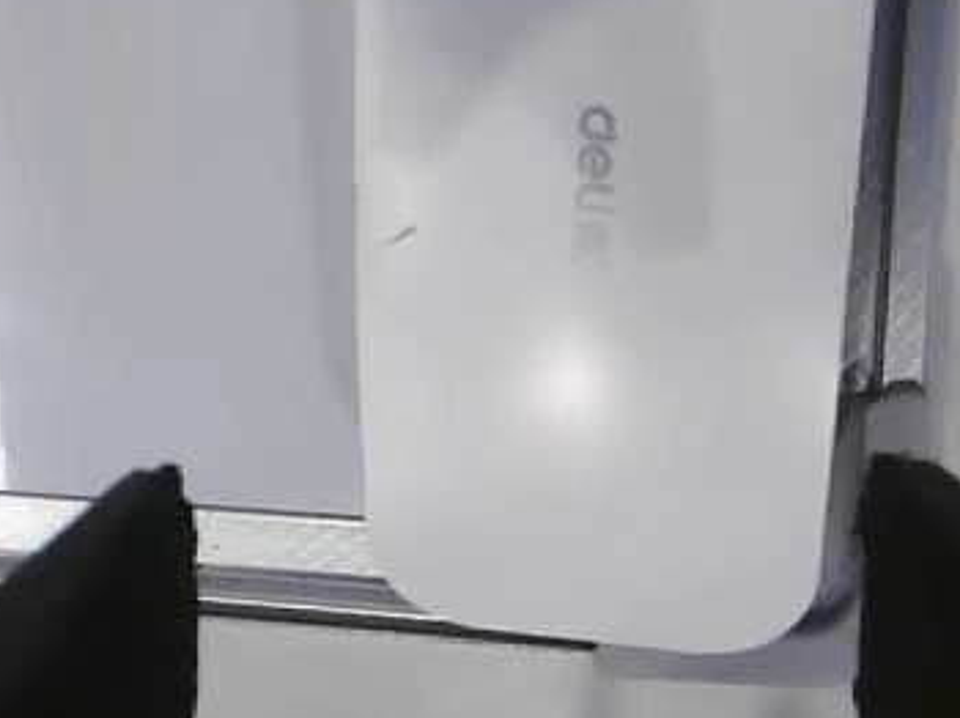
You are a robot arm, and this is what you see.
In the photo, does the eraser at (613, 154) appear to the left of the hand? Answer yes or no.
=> No.
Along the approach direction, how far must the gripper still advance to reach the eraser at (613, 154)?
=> Around 0.052 metres.
